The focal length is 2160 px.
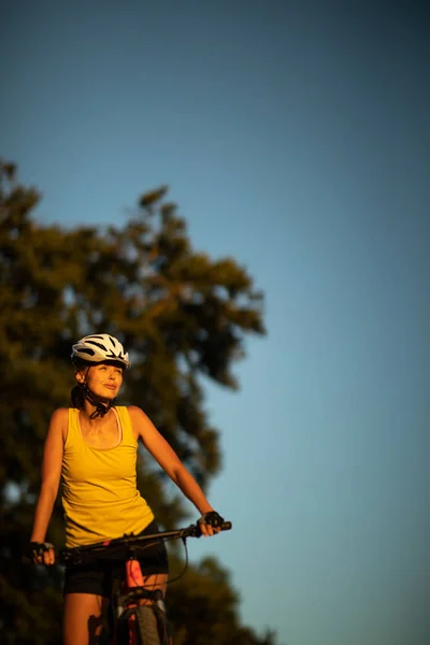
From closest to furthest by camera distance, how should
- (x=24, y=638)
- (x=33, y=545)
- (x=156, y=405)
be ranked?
(x=33, y=545), (x=24, y=638), (x=156, y=405)

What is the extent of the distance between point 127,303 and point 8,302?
7.70 meters

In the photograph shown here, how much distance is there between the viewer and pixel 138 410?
508 inches

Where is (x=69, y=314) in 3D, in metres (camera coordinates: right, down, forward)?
(-3.84, -0.21, 56.91)

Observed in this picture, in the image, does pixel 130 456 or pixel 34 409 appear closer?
pixel 130 456

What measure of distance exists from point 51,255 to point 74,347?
4584 cm

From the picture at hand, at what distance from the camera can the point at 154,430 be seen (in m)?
12.9

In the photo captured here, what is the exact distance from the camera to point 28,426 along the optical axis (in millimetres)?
51031

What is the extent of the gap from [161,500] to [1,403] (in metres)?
5.60

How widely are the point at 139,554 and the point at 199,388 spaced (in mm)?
50222

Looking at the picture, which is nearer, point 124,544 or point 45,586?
point 124,544

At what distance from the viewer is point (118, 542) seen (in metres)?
11.7

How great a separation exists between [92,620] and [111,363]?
1515 mm

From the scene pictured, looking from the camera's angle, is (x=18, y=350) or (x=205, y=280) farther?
(x=205, y=280)

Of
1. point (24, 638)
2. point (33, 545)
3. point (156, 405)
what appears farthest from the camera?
point (156, 405)

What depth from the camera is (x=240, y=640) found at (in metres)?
54.3

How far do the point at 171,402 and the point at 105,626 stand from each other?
47162 millimetres

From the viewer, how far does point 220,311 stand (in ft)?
210

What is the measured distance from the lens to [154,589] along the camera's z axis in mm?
12055

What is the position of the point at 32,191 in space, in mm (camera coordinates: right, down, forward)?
(-5127, -3675, 60750)

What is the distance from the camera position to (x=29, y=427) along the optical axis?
5103 centimetres

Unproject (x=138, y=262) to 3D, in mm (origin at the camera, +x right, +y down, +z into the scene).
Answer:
(-2309, -1793, 64875)

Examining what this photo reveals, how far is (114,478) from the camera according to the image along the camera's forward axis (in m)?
12.3
